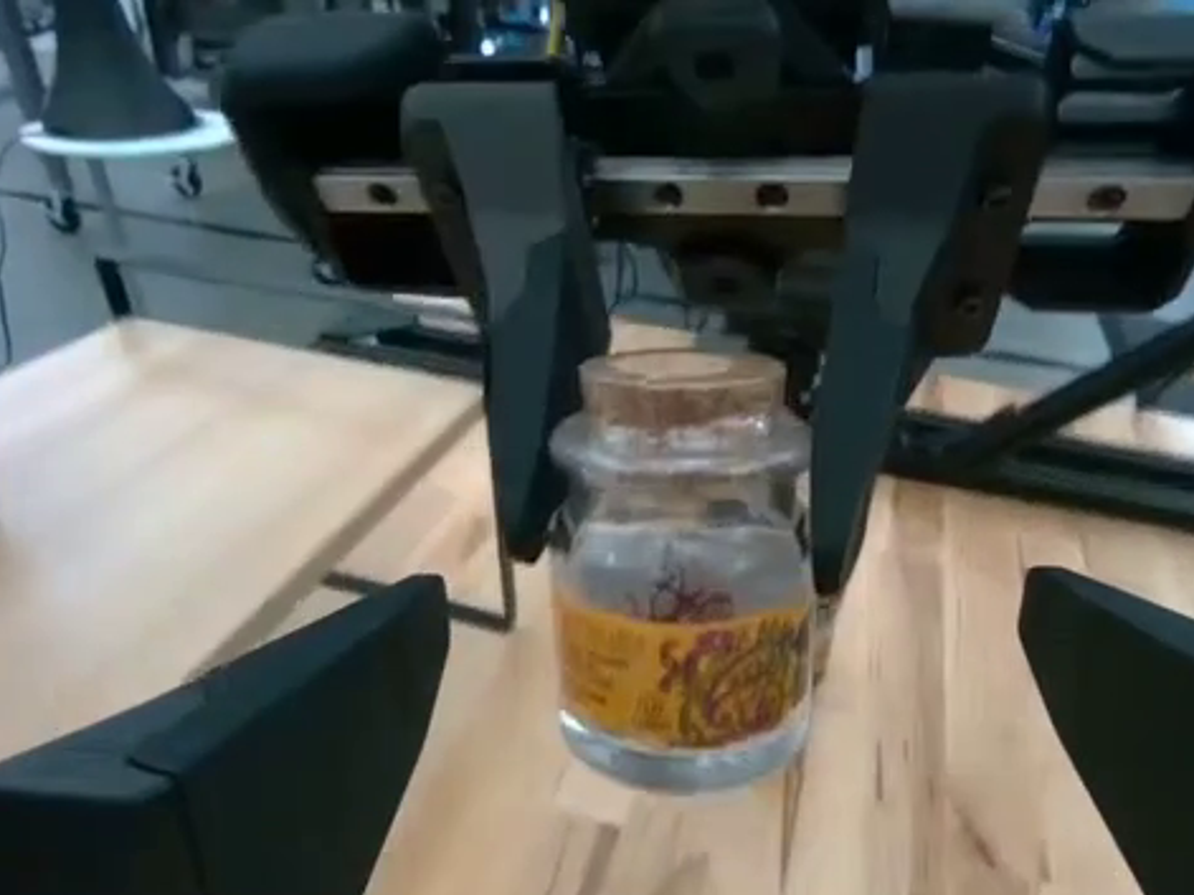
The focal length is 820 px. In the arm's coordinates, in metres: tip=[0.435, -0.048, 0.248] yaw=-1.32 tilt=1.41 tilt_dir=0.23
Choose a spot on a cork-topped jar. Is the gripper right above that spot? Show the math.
Cork-topped jar: pixel (680, 447)
Where the gripper would land: (747, 621)
Gap right in the image ≈ -0.010 m
Gap up in the image ≈ 0.010 m
Image right, in the arm's axes = (cos(yaw), sin(yaw)) = (cos(-1.32), sin(-1.32)) = (0.248, -0.969)
Image up, in the arm's axes = (-sin(yaw), cos(yaw)) = (0.969, 0.248)
Move = gap right × image right + gap up × image up = -0.010 × (0.248, -0.969) + 0.010 × (0.969, 0.248) = (0.007, 0.012) m
New position = tip + move = (0.435, -0.048) + (0.007, 0.012) = (0.442, -0.036) m
Distance to move = √(0.007² + 0.012²) = 0.014 m
Lined up (within 0.02 m)? 0.014 < 0.02, so yes
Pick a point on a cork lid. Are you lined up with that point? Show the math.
Cork lid: pixel (657, 389)
Where the gripper would land: (747, 621)
Gap right in the image ≈ -0.014 m
Gap up in the image ≈ 0.011 m
Image right, in the arm's axes = (cos(yaw), sin(yaw)) = (cos(-1.32), sin(-1.32)) = (0.248, -0.969)
Image up, in the arm's axes = (-sin(yaw), cos(yaw)) = (0.969, 0.248)
Move = gap right × image right + gap up × image up = -0.014 × (0.248, -0.969) + 0.011 × (0.969, 0.248) = (0.007, 0.016) m
New position = tip + move = (0.435, -0.048) + (0.007, 0.016) = (0.442, -0.032) m
Distance to move = √(0.007² + 0.016²) = 0.017 m
Lined up (within 0.02 m)? 0.017 < 0.02, so yes
